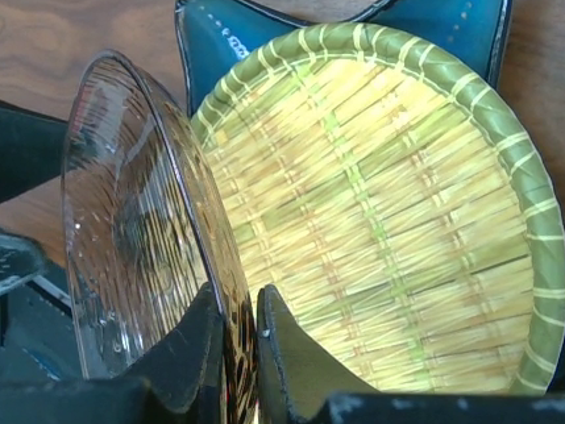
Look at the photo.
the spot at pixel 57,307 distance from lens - 41.6 cm
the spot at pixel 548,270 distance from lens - 14.5 cm
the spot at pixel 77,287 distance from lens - 21.7 cm
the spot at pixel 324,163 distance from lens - 20.7 cm
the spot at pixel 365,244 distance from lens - 19.8 cm
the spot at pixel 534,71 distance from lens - 19.2 cm
